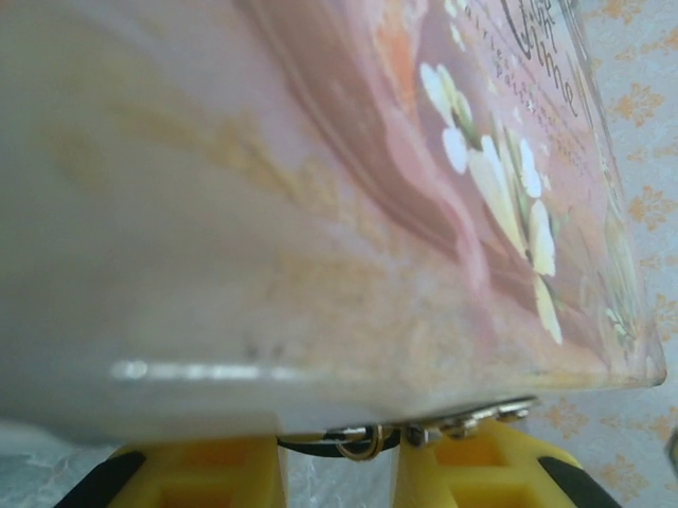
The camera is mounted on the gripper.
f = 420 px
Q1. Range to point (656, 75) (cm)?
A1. Point (656, 75) has a depth from the camera of 54.4cm.

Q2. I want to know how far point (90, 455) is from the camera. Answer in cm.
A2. In this image, the depth of point (90, 455) is roughly 11.1cm.

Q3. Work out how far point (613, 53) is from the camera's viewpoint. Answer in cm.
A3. Relative to the camera, point (613, 53) sits at a depth of 57.1cm.

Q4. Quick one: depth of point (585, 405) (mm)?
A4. Along the camera's viewing axis, point (585, 405) is 571mm out.

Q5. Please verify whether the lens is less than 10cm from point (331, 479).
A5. no

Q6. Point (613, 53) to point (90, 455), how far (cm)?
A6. Point (613, 53) and point (90, 455) sit about 72.7cm from each other.

